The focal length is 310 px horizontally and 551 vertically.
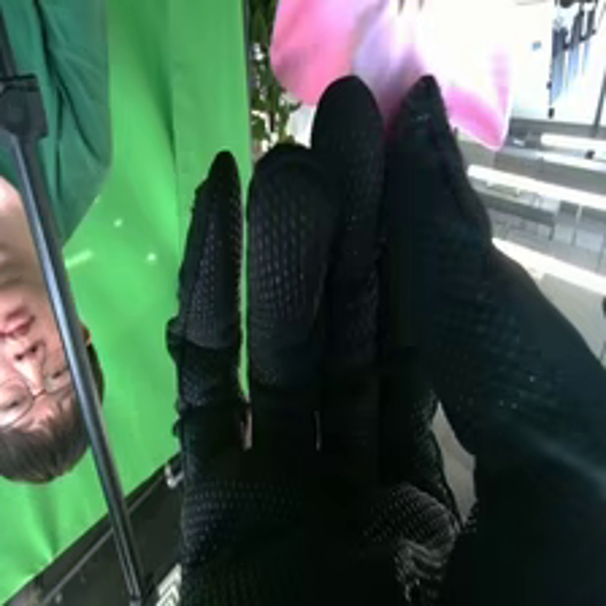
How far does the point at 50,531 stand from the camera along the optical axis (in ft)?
2.56

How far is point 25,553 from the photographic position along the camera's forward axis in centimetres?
74.6

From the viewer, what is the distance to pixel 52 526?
2.561 feet
